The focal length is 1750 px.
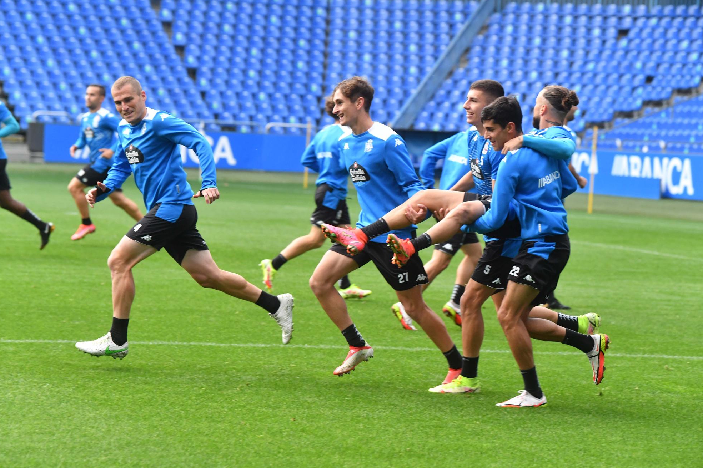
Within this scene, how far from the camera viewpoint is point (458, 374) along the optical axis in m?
11.0

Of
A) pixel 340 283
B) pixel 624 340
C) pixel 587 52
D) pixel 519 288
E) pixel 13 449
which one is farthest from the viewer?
pixel 587 52

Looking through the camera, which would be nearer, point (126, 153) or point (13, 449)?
point (13, 449)

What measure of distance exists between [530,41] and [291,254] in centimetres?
4516

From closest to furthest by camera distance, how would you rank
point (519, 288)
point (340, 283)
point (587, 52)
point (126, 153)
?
1. point (519, 288)
2. point (126, 153)
3. point (340, 283)
4. point (587, 52)

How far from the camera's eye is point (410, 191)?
11.0 meters

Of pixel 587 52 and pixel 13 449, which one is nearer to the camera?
pixel 13 449

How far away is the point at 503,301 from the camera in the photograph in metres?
10.0

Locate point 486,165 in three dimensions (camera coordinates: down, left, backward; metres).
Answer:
(-0.43, -0.85, -10.98)

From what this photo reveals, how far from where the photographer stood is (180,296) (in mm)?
16704

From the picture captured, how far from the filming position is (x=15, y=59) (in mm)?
55345

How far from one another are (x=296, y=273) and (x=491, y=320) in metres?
5.02

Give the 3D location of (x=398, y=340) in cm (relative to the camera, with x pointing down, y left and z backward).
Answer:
(85, -38, -1390)

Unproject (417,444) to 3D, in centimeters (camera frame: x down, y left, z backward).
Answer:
(105, -33, -872)

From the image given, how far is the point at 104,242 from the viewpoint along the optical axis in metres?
23.7

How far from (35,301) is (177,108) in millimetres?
41267

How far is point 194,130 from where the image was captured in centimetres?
1167

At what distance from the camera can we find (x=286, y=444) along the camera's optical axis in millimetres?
8586

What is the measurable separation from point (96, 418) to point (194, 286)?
8733 millimetres

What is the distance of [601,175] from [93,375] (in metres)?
32.5

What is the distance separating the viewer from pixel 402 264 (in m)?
9.83

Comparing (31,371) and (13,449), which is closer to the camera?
(13,449)

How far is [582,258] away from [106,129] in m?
6.74
